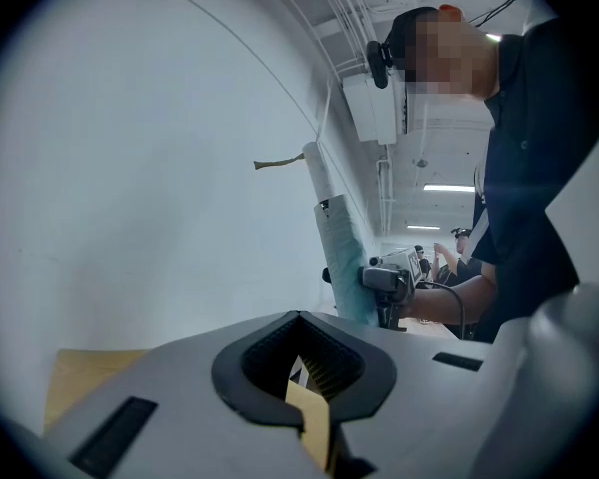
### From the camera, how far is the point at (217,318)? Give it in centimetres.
Approximately 51.9 cm.

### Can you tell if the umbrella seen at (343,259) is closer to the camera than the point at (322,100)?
yes

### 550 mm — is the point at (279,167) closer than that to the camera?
no

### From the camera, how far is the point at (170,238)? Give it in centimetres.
37.6 cm, roughly.

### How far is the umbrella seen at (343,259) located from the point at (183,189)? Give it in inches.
roughly 19.9 in

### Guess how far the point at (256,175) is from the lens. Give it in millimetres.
I'd estimate 643 mm.

